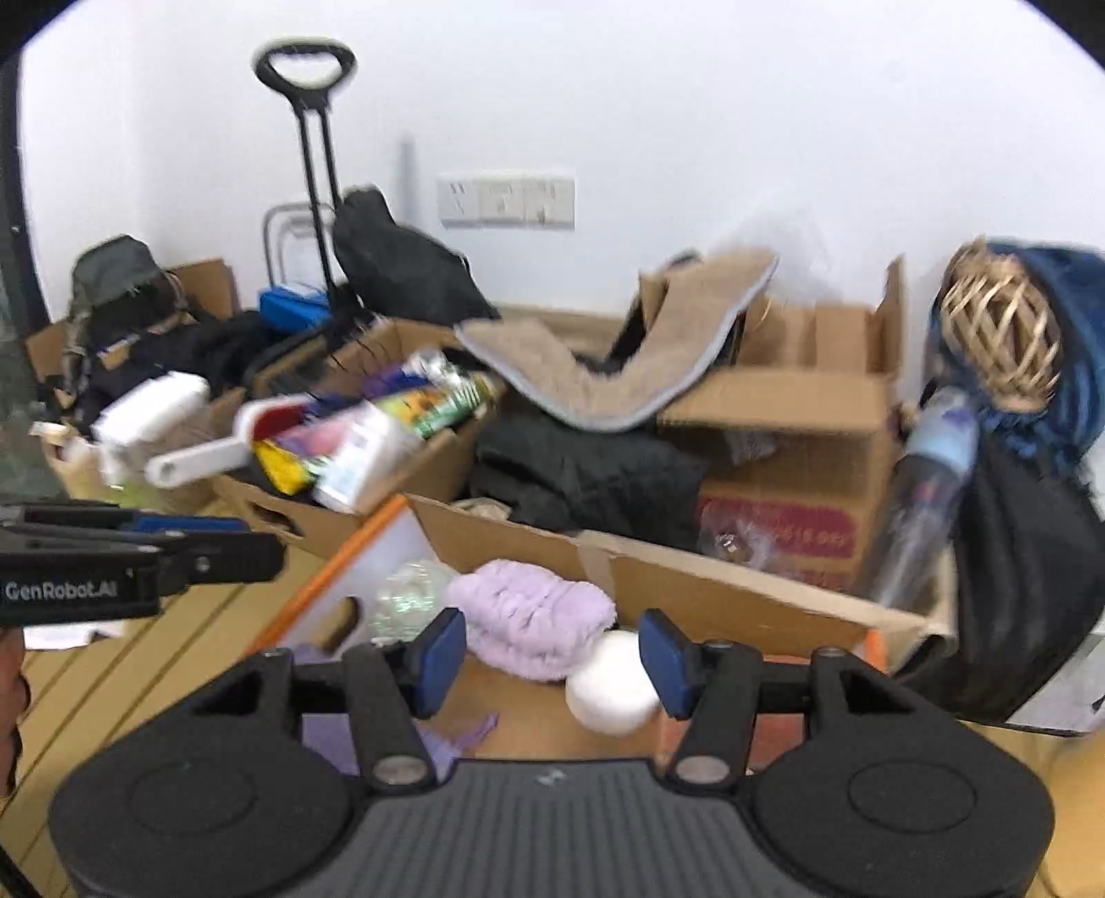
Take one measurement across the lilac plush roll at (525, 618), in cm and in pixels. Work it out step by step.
Real size ≈ 6.8 cm
Edges: (508, 672), (543, 567)
Size in the image = √((543 − 508)² + (672 − 567)²) = 111 px
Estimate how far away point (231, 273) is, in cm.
105.8
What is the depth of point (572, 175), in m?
0.680
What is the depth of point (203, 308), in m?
1.123
